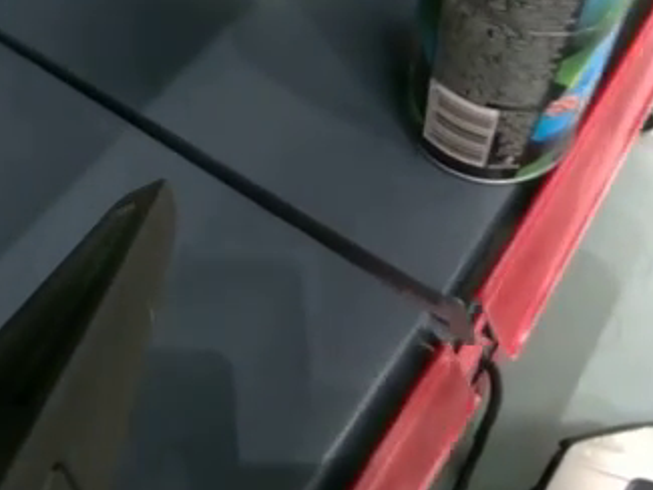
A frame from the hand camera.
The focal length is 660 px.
which farther point (113, 27) vs point (651, 187): Point (651, 187)
point (424, 229) depth from viewpoint: 9.2 inches
point (439, 378) distance from lens: 8.7 inches
